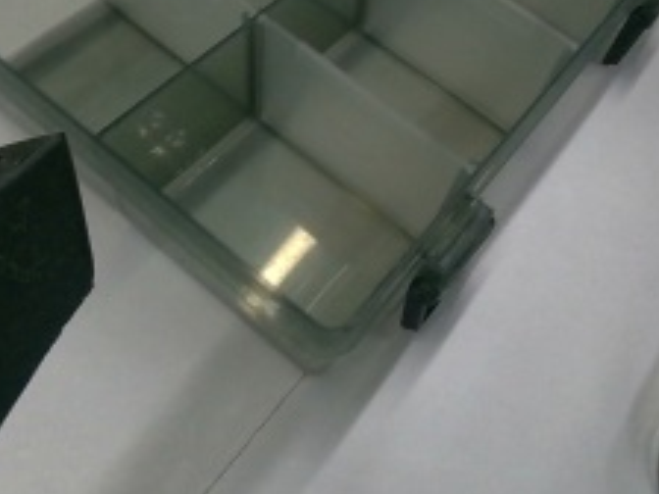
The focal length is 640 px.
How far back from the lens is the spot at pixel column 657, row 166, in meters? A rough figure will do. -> about 0.19 meters
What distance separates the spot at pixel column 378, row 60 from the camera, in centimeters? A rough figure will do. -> about 20 centimeters
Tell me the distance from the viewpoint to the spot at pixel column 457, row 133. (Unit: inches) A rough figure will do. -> about 7 inches
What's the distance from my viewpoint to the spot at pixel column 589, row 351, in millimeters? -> about 166 millimeters
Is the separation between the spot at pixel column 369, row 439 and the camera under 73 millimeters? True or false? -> false
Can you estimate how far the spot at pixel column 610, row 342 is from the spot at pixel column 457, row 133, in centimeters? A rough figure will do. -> about 7 centimeters
